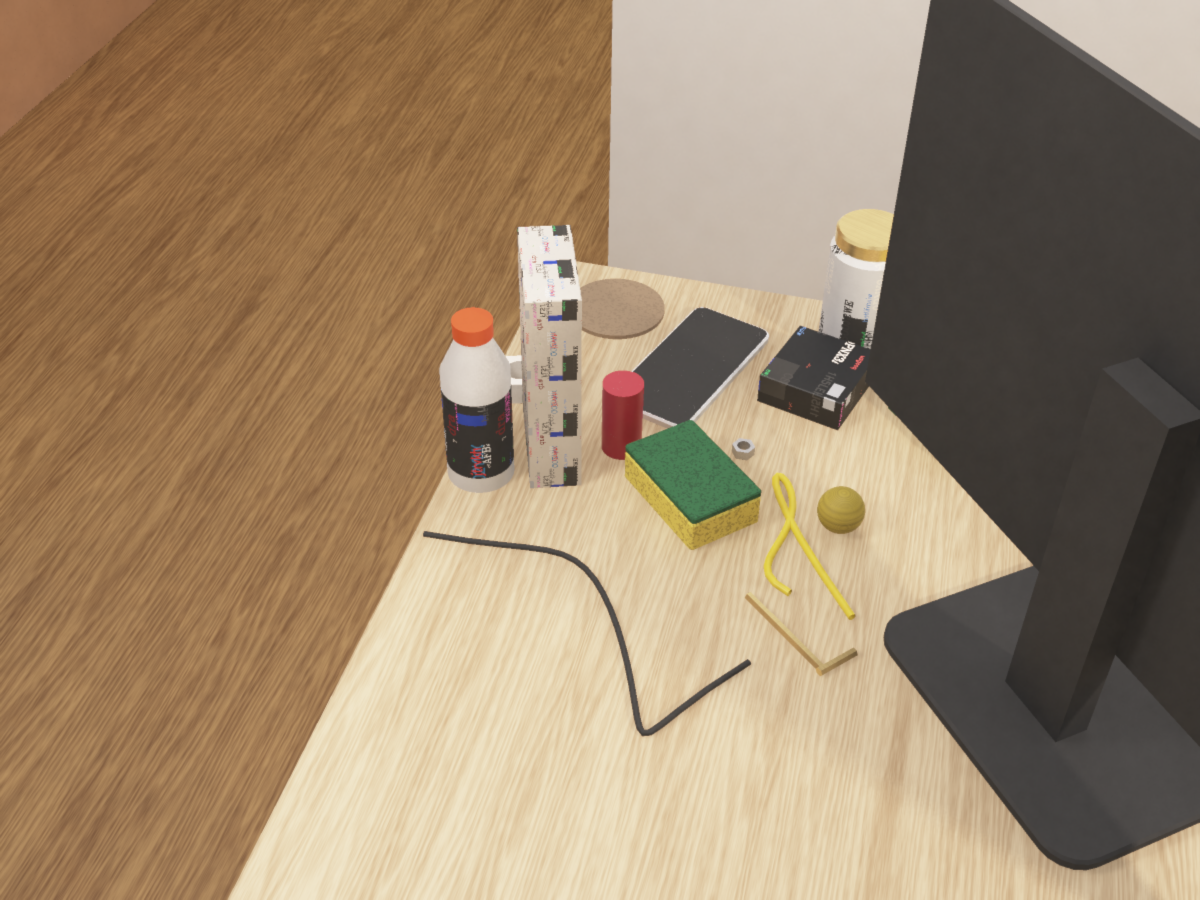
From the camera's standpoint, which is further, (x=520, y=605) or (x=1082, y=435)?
(x=520, y=605)

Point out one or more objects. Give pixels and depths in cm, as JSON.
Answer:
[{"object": "nut", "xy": [743, 445], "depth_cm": 116.3}]

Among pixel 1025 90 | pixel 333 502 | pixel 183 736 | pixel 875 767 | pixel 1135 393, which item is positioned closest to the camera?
pixel 1135 393

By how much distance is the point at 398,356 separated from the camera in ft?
8.943

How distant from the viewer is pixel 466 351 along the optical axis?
3.435 ft

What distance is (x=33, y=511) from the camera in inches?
94.69

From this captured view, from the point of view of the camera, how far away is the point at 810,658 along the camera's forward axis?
3.268 ft

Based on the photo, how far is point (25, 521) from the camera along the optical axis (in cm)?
238.7

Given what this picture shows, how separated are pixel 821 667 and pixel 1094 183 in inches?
14.63

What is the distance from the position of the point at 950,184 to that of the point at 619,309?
0.426 m

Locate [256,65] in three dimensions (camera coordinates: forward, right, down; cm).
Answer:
(358.7, -85.2, -95.4)

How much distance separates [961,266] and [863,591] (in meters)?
0.252

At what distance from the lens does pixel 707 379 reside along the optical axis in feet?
3.996

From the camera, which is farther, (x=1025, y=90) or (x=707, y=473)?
(x=707, y=473)

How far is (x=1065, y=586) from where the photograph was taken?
0.884 meters

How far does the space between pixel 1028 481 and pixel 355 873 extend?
0.490 metres

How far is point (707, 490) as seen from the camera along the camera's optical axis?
1.079 meters

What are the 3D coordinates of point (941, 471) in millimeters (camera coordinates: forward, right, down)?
(1148, 271, 17)
